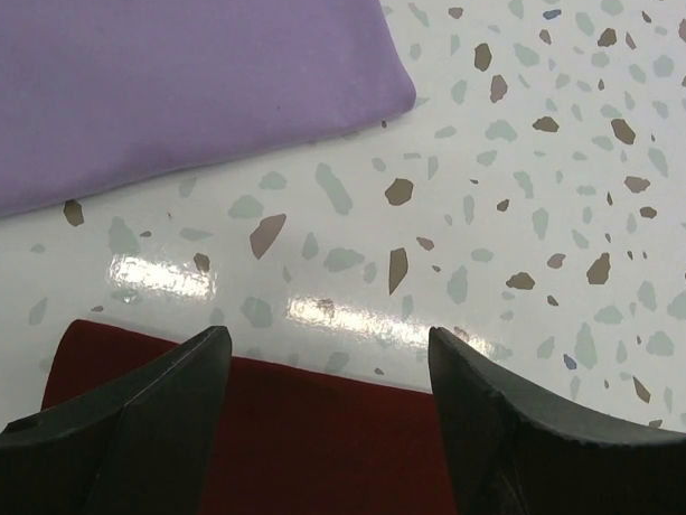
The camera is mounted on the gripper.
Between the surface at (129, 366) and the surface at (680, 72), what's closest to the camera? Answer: surface at (129, 366)
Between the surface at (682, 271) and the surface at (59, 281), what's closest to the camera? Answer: surface at (59, 281)
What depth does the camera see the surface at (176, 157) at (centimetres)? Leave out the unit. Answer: 21.0
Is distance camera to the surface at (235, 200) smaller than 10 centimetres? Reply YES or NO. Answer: NO
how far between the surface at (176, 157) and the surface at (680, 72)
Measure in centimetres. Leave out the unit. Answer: 35.8
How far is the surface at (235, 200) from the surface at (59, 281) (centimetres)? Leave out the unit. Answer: 9.1
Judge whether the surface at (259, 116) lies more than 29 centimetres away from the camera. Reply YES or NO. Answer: NO
